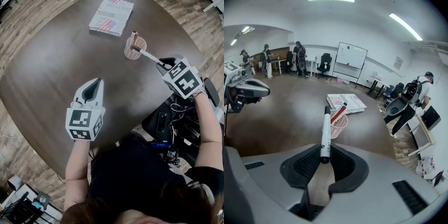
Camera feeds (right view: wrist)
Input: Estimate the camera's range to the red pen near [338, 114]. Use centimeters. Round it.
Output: Around 25 centimeters
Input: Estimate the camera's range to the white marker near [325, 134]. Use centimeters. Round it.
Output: Around 12 centimeters
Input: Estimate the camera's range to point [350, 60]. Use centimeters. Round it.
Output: Around 242 centimeters
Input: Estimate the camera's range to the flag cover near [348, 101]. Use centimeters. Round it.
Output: Around 46 centimeters
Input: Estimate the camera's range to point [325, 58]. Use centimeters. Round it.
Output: Around 253 centimeters
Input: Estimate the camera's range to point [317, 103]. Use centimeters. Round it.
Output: Around 41 centimeters
